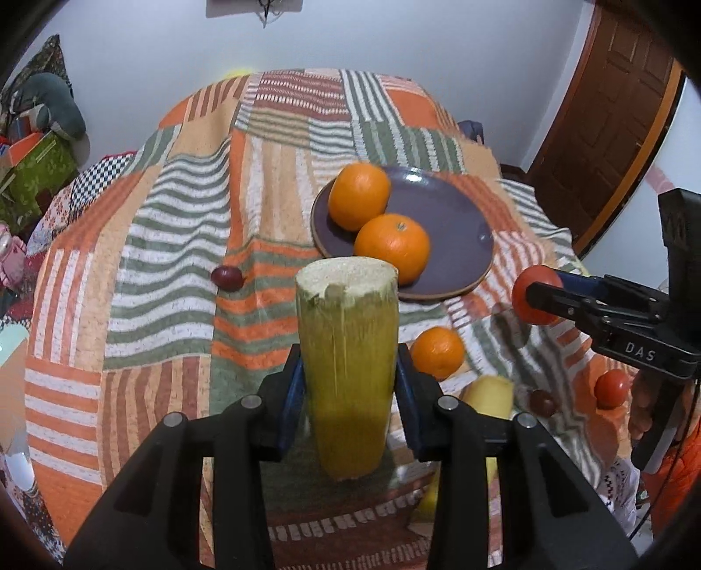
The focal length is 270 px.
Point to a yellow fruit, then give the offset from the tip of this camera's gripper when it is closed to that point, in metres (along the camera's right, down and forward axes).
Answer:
(489,394), offset (0.089, 0.037, 0.016)

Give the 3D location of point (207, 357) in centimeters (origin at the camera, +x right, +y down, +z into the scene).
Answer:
(-9.2, 4.8, 15.1)

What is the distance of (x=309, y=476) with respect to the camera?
4.72 inches

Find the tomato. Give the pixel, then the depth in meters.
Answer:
(521, 291), 0.168 meters

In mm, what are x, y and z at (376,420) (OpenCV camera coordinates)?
(10, 57, 101)

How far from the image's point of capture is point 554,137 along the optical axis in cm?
139.0

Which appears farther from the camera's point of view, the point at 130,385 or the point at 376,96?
the point at 376,96

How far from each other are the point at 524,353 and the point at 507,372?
2.9cm

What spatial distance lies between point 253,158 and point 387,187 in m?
0.16

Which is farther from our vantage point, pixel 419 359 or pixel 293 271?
pixel 293 271

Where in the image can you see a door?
[614,109]

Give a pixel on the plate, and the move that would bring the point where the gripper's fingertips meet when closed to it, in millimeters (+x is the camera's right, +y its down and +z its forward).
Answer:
(451, 219), offset (114, -108, 157)

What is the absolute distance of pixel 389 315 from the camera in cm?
9.0

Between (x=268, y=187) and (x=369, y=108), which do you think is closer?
(x=268, y=187)

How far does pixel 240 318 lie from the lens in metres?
0.20

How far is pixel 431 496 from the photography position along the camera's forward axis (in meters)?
0.10

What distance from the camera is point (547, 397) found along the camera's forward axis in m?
0.15

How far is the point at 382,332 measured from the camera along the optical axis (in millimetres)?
89

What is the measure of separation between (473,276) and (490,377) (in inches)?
4.11

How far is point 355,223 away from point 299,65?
119.2 cm

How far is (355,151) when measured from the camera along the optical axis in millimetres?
397
